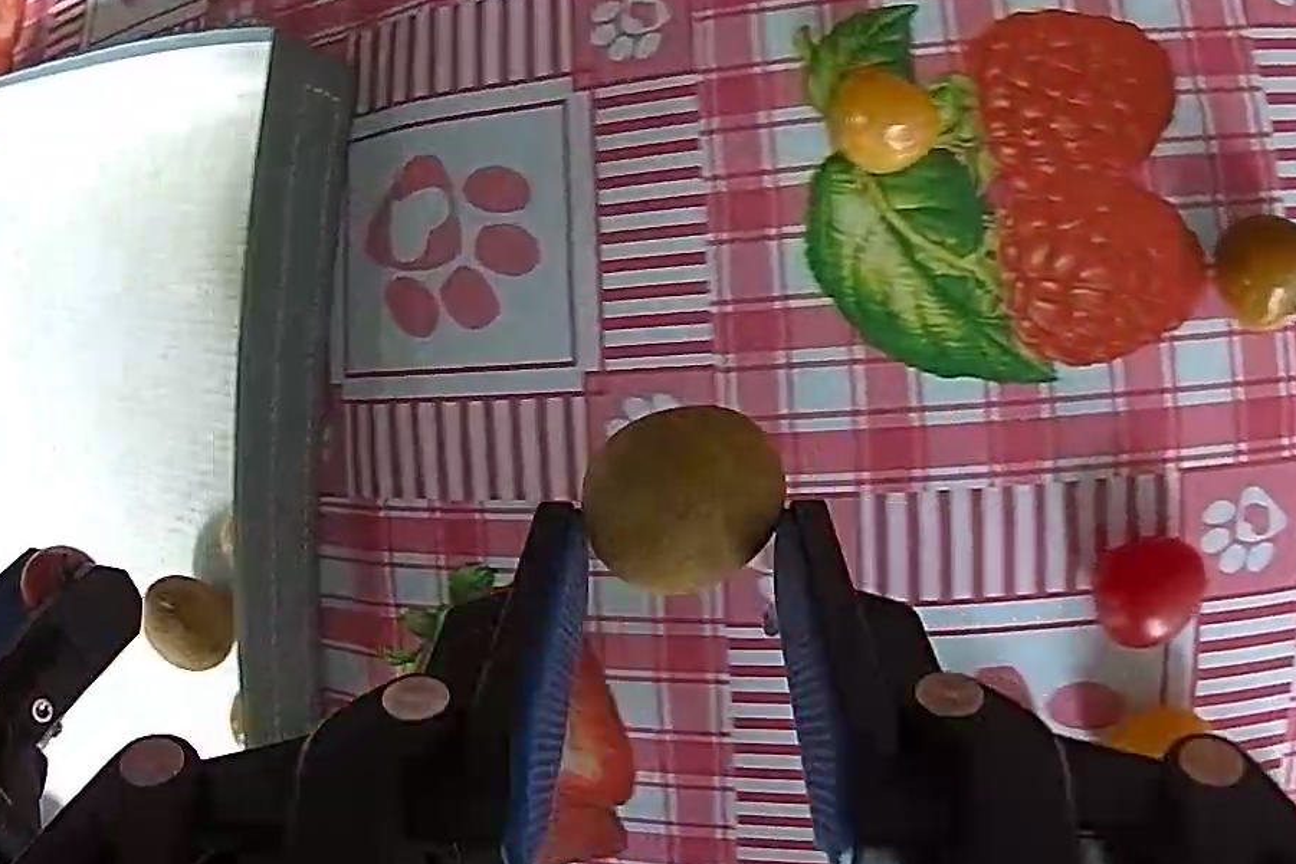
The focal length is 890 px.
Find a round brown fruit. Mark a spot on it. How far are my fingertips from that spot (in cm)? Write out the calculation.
Where the fingertips would meet: at (683, 552), depth ≈ 12.9 cm
Round brown fruit: at (685, 492), depth ≈ 11.0 cm
Forward = object depth − fingertip depth = 11.0 − 12.9 = -1.9 cm
Right of the fingertips ≈ 0.0 cm
Down from the fingertips ≈ -1.3 cm
Distance = √(forward² + right² + down²) = √((-1.9)² + 0.0² + (-1.3)²) = 2.3 cm
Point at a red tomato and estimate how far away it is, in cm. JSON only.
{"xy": [1148, 582], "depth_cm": 14.5}
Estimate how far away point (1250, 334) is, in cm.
15.7
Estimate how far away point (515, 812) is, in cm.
6.4
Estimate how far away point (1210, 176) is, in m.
0.16
